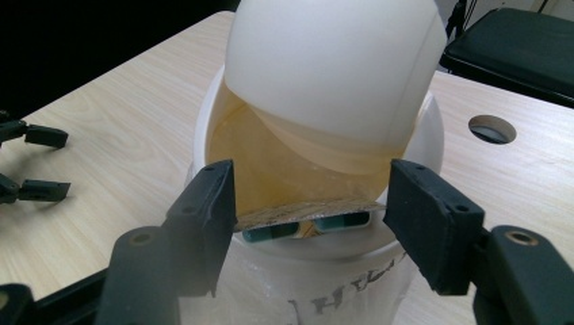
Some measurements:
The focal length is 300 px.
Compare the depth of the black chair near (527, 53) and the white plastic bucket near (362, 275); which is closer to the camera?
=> white plastic bucket
